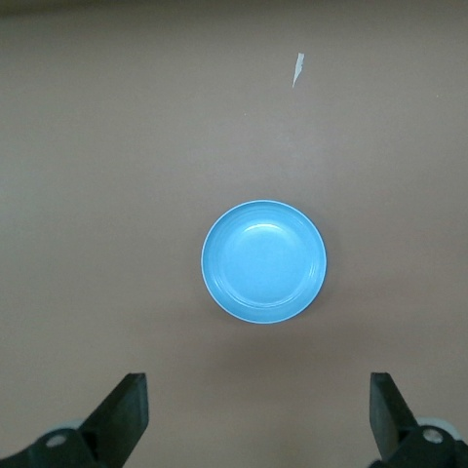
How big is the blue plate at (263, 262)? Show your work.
Real span ≈ 19.7 cm
Opposite edges: (219, 217), (307, 305)
Span in the image = √((307 - 219)² + (305 - 217)²) = 124 px
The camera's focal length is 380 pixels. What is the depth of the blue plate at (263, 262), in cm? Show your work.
Depth = focal length × real span / span in the image = 380 × 19.7 / 124 = 60.4 cm
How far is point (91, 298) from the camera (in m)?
0.621
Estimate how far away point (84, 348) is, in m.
0.627
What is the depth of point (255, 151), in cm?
60.8
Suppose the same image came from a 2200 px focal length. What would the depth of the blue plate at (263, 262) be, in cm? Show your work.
Depth = focal length × real span / span in the image = 2200 × 19.7 / 124 = 349.5 cm
